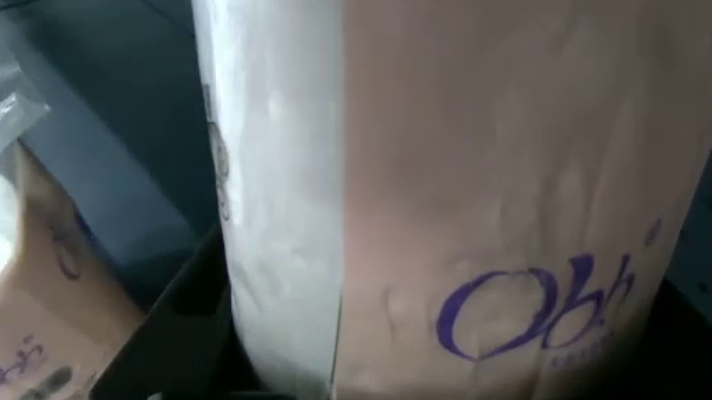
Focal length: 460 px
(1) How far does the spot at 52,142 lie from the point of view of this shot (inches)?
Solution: I'd estimate 18.6 inches.
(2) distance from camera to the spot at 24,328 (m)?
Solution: 0.170 metres.
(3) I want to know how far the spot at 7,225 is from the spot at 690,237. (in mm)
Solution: Approximately 303 millimetres.
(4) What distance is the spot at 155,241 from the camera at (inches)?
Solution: That's 15.7 inches.
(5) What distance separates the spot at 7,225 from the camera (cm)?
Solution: That's 16.7 centimetres.
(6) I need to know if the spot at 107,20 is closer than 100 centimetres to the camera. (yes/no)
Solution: yes
